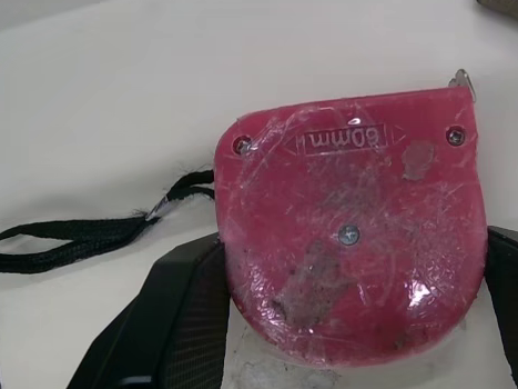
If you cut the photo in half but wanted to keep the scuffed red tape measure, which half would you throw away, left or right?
left
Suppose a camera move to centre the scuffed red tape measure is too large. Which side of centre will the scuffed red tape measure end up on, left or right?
left
